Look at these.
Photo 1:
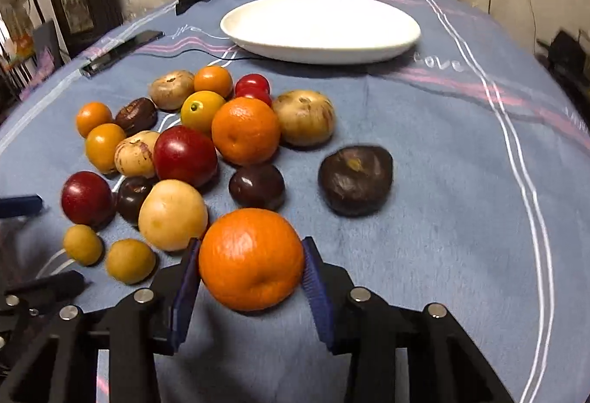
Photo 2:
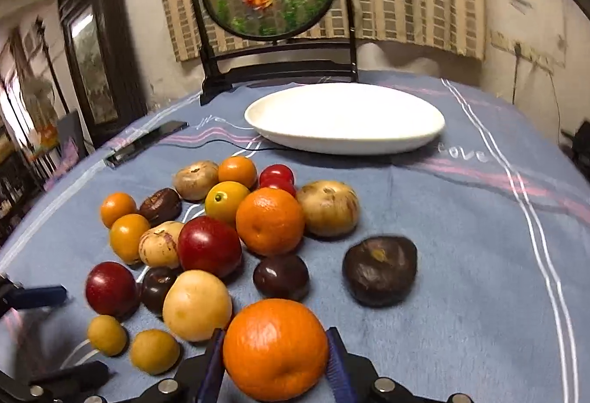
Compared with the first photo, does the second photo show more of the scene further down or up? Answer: up
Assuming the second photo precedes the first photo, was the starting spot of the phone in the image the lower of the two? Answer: yes
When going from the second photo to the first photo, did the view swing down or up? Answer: down
